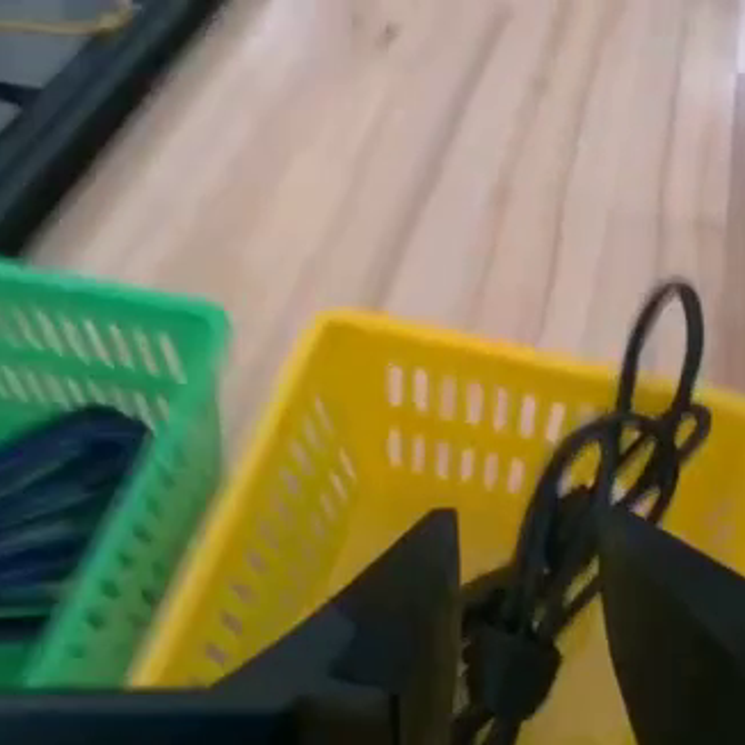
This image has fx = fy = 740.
The gripper must shift which way to line up with the yellow slotted plastic basket @ (x=414, y=435), left or right?
Options: left | right
Answer: left
How far forward must the end effector still travel before its fingertips come level with the yellow slotted plastic basket @ (x=414, y=435)?
Options: 0.092 metres | 0.050 metres | 0.027 metres
Answer: 0.092 metres
